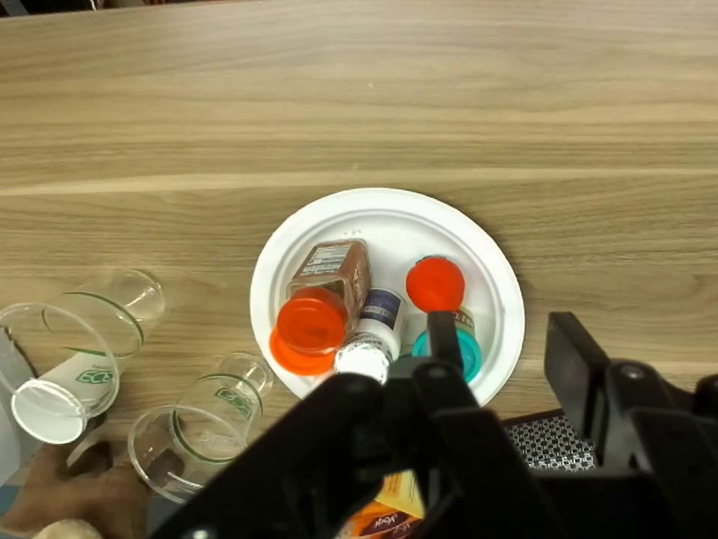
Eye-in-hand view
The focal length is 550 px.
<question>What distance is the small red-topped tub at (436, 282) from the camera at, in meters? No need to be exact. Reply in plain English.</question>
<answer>In this image, the depth of the small red-topped tub at (436, 282) is roughly 0.40 meters.</answer>
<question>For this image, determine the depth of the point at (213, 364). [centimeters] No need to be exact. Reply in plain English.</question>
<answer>In camera coordinates, the point at (213, 364) has a depth of 51 centimeters.</answer>
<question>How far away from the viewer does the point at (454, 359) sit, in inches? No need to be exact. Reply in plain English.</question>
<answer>From where the picture was taken, the point at (454, 359) is about 5 inches away.</answer>
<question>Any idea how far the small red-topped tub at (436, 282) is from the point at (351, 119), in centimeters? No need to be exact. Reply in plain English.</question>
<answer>The segment joining the small red-topped tub at (436, 282) and the point at (351, 119) has a length of 13 centimeters.</answer>
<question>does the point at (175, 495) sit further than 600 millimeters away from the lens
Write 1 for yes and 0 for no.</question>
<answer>0</answer>
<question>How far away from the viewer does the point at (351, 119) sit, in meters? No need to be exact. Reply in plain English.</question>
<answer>The distance between the lens and the point at (351, 119) is 0.40 meters.</answer>
